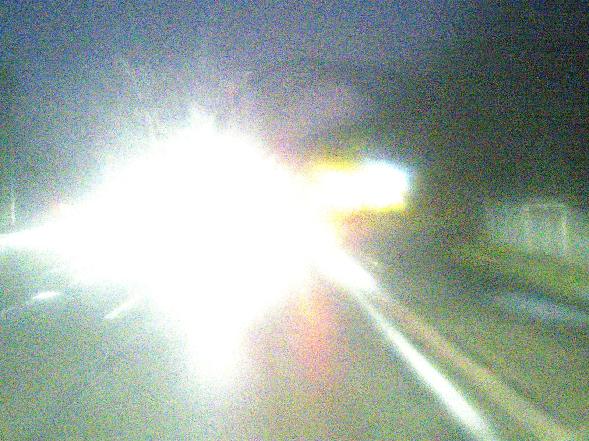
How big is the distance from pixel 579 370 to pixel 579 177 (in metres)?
23.8

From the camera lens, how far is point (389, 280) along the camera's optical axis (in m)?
71.3

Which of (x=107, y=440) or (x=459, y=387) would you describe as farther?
(x=459, y=387)

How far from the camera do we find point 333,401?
9429 millimetres

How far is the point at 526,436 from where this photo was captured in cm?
818

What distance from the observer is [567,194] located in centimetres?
3368

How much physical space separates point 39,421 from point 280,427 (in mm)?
1855

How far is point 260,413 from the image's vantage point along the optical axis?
9.11 meters

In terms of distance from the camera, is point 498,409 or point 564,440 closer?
point 564,440

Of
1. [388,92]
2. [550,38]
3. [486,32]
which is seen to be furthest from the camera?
[388,92]

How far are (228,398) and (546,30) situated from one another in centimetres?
2441

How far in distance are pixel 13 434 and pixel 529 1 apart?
26.3 metres

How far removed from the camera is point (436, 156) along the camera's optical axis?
207 feet

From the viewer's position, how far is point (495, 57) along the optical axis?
110ft

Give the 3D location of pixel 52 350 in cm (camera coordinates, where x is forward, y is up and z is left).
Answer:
(1351, -139, 260)

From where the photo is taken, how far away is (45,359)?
1263 cm

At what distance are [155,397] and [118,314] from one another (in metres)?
7.06

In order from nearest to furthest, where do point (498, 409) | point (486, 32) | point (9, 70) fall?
point (498, 409)
point (486, 32)
point (9, 70)

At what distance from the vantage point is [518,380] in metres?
9.86

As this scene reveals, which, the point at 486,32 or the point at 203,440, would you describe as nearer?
the point at 203,440

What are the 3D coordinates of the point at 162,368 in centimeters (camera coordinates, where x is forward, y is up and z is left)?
(1163, -136, 122)

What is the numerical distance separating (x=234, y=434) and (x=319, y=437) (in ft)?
1.95

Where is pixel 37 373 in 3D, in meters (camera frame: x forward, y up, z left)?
(11.50, -1.39, 2.35)
